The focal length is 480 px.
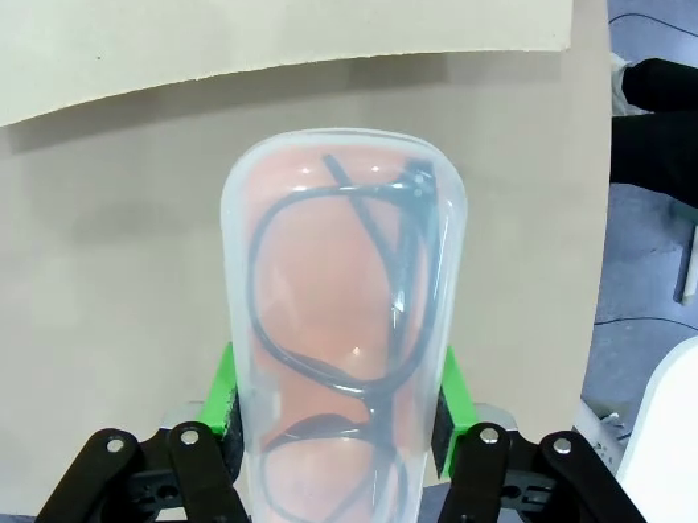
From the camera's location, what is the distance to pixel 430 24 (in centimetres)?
18.4

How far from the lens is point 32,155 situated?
0.236 m

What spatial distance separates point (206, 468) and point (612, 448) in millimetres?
765

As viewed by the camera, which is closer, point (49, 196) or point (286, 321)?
point (286, 321)

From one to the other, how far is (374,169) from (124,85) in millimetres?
128

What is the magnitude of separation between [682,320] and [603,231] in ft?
5.241

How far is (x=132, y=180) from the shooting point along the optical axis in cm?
25.3

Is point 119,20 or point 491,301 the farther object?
point 491,301

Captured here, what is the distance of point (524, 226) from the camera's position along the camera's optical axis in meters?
0.304

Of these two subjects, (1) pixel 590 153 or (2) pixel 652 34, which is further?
(2) pixel 652 34

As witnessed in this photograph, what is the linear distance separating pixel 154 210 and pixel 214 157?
0.048 m

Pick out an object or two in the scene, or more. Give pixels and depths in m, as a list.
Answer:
- pink case (343,255): 0.116 m

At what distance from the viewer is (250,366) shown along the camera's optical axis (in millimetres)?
122

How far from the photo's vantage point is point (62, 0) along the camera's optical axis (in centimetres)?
14.8

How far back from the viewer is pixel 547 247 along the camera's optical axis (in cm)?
31.2

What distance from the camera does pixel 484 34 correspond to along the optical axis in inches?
7.51

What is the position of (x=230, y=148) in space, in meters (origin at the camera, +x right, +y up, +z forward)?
(-0.066, 0.063, 0.257)

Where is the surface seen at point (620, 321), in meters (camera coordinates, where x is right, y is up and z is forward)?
(0.906, -0.205, 1.413)
